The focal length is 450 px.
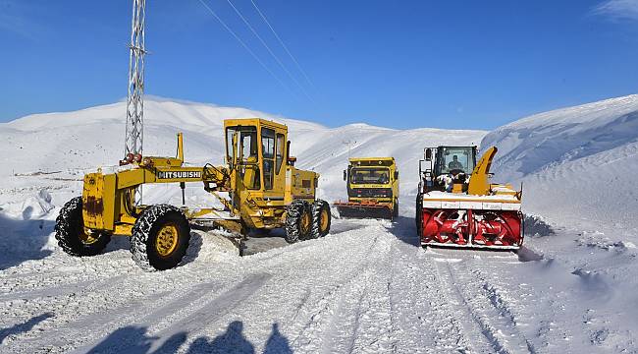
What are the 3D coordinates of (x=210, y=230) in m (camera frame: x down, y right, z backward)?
(1.01, -2.04, -8.53)

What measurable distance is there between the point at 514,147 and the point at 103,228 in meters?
36.5

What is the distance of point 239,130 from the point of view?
9.77 metres

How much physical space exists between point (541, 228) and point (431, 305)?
6.99 meters

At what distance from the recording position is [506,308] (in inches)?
195

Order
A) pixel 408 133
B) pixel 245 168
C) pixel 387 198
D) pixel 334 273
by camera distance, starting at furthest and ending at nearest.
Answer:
1. pixel 408 133
2. pixel 387 198
3. pixel 245 168
4. pixel 334 273

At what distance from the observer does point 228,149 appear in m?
9.84

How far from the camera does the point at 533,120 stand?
46.7m

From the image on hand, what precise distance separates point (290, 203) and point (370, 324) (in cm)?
641

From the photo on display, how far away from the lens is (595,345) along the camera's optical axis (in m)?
3.84

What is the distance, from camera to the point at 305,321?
457 cm

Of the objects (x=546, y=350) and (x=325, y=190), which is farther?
(x=325, y=190)

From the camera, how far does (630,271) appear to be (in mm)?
5391

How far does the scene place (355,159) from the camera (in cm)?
1853

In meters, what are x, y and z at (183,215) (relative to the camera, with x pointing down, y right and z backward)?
(0.62, -2.16, -7.21)

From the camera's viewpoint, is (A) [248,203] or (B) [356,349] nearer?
(B) [356,349]

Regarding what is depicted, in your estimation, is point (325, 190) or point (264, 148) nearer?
point (264, 148)

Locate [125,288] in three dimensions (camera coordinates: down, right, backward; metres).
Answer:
(1.43, -2.49, -5.82)

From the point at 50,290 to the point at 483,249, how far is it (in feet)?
24.0

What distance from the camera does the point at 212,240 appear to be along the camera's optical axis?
8.07 meters

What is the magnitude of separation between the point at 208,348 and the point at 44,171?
146 feet

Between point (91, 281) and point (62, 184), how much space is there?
83.5 ft

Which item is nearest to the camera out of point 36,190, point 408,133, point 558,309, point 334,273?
point 558,309
